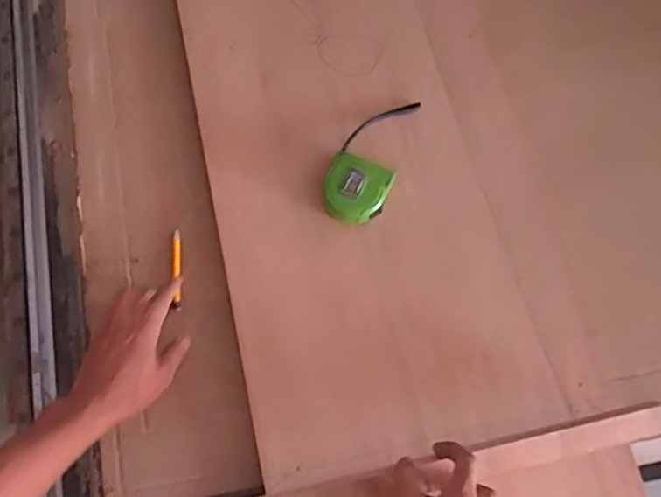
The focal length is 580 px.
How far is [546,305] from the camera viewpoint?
66.2 centimetres

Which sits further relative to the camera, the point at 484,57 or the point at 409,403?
the point at 484,57

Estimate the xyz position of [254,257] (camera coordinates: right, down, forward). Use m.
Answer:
(-0.088, 0.011, 0.671)

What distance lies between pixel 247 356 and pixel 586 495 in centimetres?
38.7

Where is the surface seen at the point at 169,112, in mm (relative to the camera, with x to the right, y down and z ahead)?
(-201, -169, 716)

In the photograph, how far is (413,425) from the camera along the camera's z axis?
2.038 ft

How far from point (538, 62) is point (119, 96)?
541 mm

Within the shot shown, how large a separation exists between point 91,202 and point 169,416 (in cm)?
27.1

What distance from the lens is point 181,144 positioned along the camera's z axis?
0.705 metres

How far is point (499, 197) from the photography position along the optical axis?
696 mm

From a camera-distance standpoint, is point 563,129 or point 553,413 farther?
point 563,129

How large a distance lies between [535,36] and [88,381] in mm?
677

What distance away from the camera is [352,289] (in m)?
0.660

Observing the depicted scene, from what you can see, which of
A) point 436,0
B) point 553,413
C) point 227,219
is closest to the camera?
point 553,413

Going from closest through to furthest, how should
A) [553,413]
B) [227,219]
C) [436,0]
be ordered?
[553,413]
[227,219]
[436,0]

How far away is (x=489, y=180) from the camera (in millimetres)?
701

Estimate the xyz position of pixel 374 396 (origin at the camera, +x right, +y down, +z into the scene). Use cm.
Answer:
(4.9, 16.4, 63.5)

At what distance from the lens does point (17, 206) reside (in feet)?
2.498

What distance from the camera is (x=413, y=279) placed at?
65.7cm

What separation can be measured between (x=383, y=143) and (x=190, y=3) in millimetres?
315

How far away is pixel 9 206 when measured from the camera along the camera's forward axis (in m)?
0.770

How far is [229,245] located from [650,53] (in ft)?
2.061

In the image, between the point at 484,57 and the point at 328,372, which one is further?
the point at 484,57
